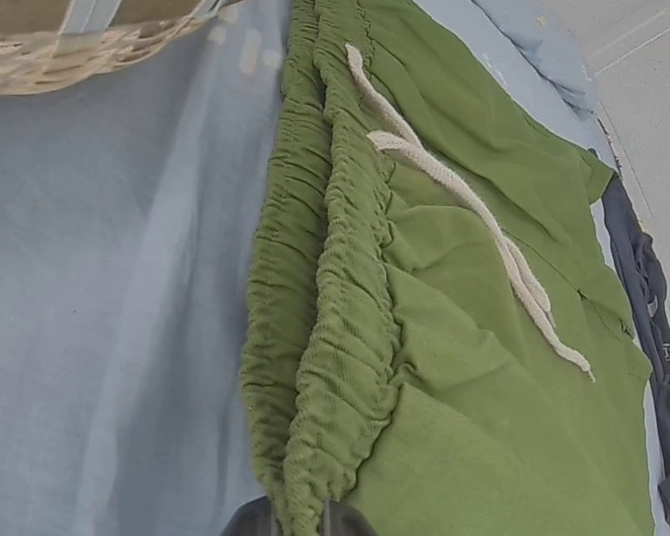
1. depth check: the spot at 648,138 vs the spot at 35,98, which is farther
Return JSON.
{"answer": "spot at 648,138"}
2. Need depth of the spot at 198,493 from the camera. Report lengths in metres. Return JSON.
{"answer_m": 0.10}
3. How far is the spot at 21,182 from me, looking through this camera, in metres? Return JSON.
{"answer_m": 0.10}
